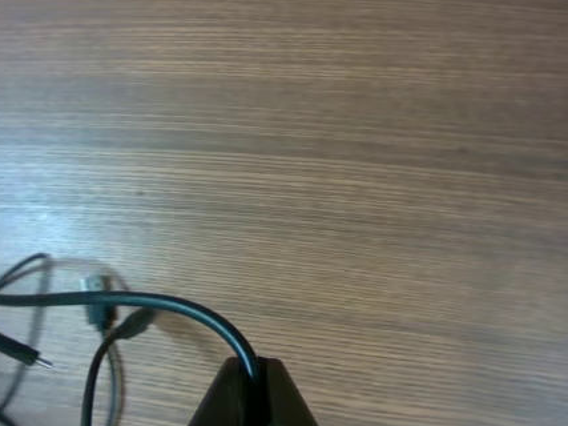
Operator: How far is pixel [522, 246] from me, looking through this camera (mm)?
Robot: about 260mm
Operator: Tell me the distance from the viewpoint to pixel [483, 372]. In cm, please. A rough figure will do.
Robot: about 25cm
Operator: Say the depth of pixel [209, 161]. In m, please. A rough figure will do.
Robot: about 0.28m
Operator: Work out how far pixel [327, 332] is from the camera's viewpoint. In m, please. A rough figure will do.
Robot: about 0.26m
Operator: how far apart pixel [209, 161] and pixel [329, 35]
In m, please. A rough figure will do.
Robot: about 0.12m
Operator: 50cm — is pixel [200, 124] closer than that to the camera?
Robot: yes
